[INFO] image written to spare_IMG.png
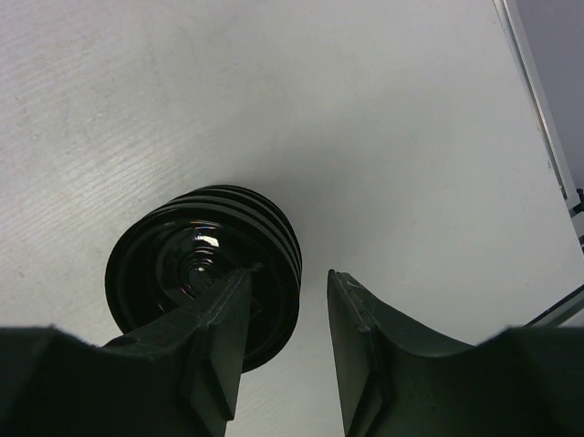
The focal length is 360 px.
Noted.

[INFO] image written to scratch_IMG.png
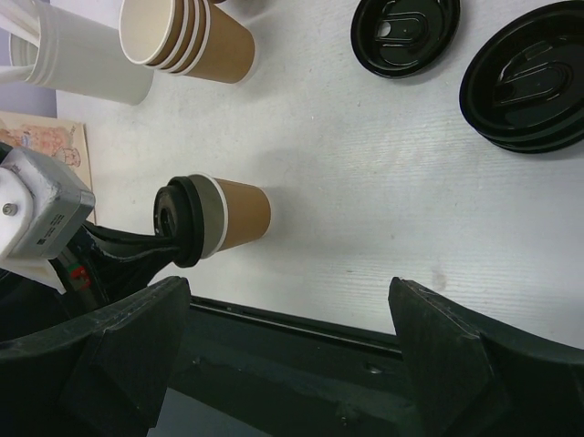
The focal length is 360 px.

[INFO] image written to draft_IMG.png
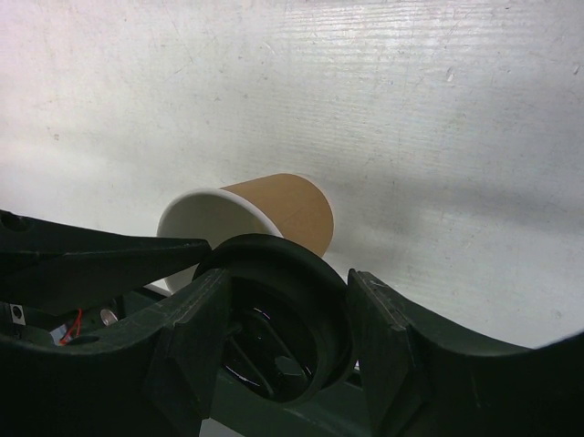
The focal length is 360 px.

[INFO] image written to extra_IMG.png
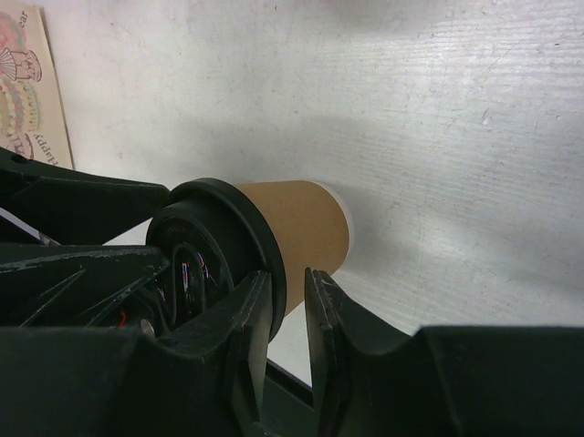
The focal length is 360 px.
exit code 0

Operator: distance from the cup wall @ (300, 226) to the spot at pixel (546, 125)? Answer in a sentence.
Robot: The Euclidean distance from the cup wall @ (300, 226) to the spot at pixel (546, 125) measures 4.5 inches.
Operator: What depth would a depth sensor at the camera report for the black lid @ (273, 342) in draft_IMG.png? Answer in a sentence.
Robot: The black lid @ (273, 342) in draft_IMG.png sits 5.9 inches from the camera.
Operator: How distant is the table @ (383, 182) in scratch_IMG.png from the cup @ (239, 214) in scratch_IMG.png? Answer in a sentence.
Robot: As the crow flies, the cup @ (239, 214) in scratch_IMG.png to the table @ (383, 182) in scratch_IMG.png is 5.5 inches.
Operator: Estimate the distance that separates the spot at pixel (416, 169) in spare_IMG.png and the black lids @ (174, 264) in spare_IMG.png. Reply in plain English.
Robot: Straight-line distance, the spot at pixel (416, 169) in spare_IMG.png to the black lids @ (174, 264) in spare_IMG.png: 7.1 inches.
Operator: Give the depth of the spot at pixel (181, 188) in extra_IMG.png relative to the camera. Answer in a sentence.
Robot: The camera sees the spot at pixel (181, 188) in extra_IMG.png at a depth of 6.8 inches.
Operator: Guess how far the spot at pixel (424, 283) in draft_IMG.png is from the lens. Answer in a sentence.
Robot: The camera sees the spot at pixel (424, 283) in draft_IMG.png at a depth of 9.1 inches.
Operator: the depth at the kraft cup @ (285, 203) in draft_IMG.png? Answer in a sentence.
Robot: The scene depth at the kraft cup @ (285, 203) in draft_IMG.png is 7.6 inches.
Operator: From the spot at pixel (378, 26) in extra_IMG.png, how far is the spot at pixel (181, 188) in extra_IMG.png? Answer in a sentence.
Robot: The real-world distance between the spot at pixel (378, 26) in extra_IMG.png and the spot at pixel (181, 188) in extra_IMG.png is approximately 5.2 inches.
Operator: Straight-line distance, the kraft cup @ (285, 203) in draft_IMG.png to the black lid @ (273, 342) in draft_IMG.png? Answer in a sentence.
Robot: From the kraft cup @ (285, 203) in draft_IMG.png to the black lid @ (273, 342) in draft_IMG.png it is 2.8 inches.
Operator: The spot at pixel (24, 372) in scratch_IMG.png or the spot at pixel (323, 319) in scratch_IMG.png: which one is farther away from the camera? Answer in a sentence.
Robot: Between the spot at pixel (24, 372) in scratch_IMG.png and the spot at pixel (323, 319) in scratch_IMG.png, the object deeper in the scene is the spot at pixel (323, 319) in scratch_IMG.png.
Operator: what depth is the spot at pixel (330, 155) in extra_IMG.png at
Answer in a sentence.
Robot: The camera sees the spot at pixel (330, 155) in extra_IMG.png at a depth of 8.8 inches.
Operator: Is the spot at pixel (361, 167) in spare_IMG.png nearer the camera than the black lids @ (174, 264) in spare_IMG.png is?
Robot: No
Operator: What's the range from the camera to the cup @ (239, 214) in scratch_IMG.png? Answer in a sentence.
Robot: The z-distance from the camera to the cup @ (239, 214) in scratch_IMG.png is 13.9 inches.
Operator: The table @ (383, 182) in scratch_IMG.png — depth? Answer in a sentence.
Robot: The range from the camera to the table @ (383, 182) in scratch_IMG.png is 13.1 inches.
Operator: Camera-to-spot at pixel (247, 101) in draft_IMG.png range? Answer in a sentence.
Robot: The spot at pixel (247, 101) in draft_IMG.png lies at roughly 9.7 inches from the camera.
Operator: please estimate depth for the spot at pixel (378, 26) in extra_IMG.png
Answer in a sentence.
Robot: The spot at pixel (378, 26) in extra_IMG.png lies at roughly 7.3 inches from the camera.
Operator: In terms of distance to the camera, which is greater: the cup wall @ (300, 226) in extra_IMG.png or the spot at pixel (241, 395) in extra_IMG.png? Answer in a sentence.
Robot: As for the cup wall @ (300, 226) in extra_IMG.png and the spot at pixel (241, 395) in extra_IMG.png, the farther away is the cup wall @ (300, 226) in extra_IMG.png.
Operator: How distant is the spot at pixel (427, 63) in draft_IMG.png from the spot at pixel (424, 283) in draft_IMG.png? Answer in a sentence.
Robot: The distance separating the spot at pixel (424, 283) in draft_IMG.png and the spot at pixel (427, 63) in draft_IMG.png is roughly 5.2 inches.
